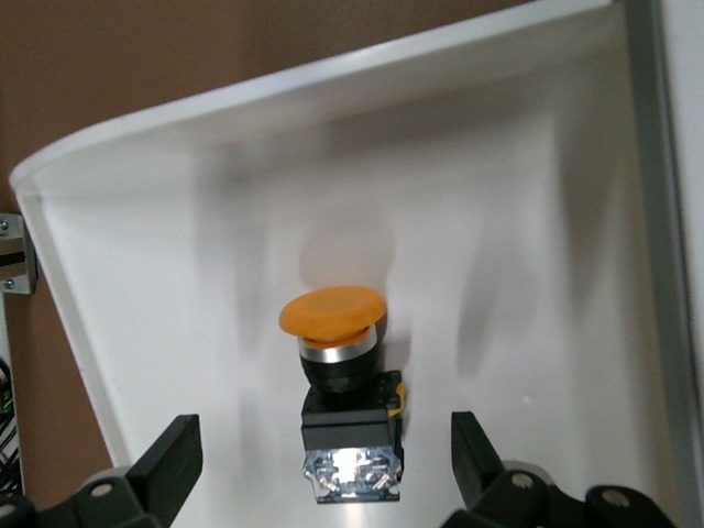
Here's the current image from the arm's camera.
Q1. Depth reading at the button @ (333, 362)?
A1. From where the picture was taken, the button @ (333, 362) is about 14.8 cm away.

Q2. From the jaws, how far left or right is the button @ (333, 362)?
A2. With respect to the gripper tips, the lateral displacement of the button @ (333, 362) is 0.4 cm right.

